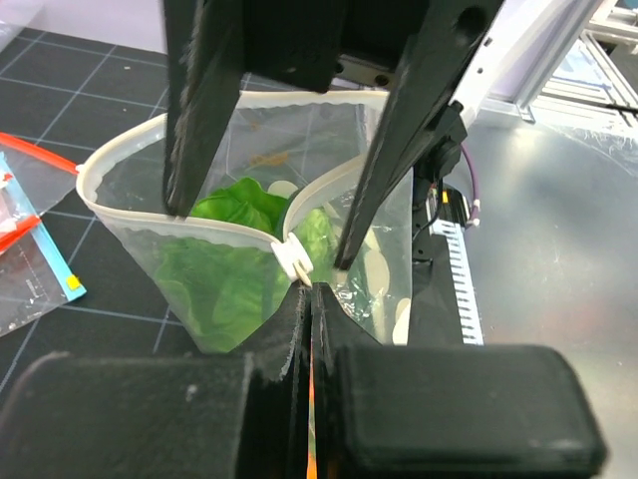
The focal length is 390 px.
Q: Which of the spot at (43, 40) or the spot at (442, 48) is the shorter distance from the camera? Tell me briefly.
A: That would be the spot at (442, 48).
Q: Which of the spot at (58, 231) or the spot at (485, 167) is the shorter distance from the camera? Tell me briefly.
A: That would be the spot at (58, 231).
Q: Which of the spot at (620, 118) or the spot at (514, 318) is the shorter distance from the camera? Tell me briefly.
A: That would be the spot at (514, 318).
